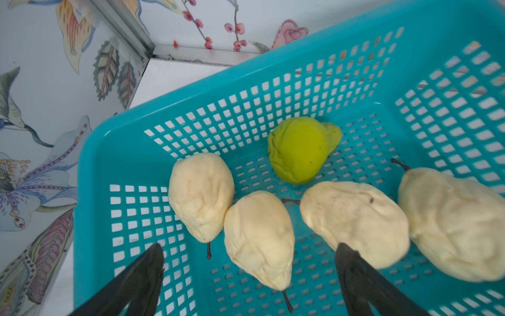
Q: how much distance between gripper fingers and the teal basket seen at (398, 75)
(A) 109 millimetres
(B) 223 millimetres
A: B
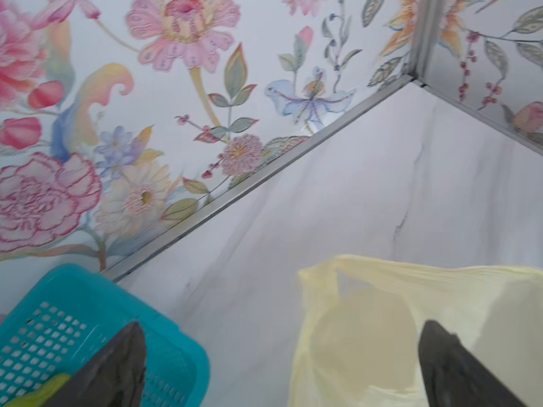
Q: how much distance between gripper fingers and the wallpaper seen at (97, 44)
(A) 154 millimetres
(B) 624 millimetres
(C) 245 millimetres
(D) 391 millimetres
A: D
